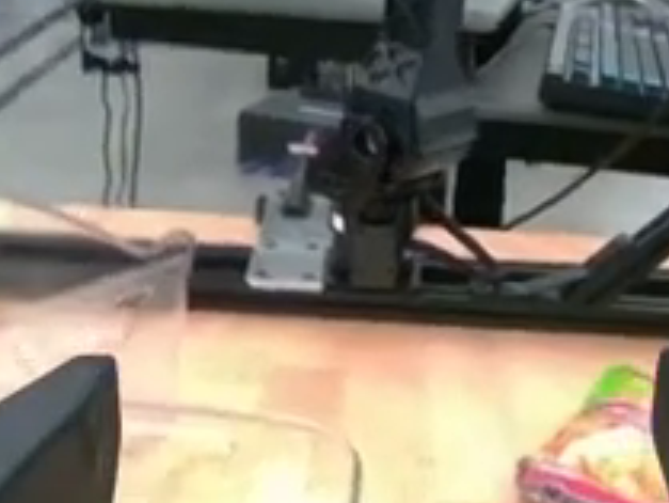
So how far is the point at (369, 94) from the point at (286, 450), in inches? 9.0 inches
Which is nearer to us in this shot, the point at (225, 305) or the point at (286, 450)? the point at (286, 450)
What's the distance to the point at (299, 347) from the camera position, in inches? 25.9 inches
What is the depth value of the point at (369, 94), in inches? 25.5 inches
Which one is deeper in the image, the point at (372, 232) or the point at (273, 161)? the point at (273, 161)
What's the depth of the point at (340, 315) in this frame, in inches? 27.4 inches
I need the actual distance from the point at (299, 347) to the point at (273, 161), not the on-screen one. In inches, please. 108.5 inches
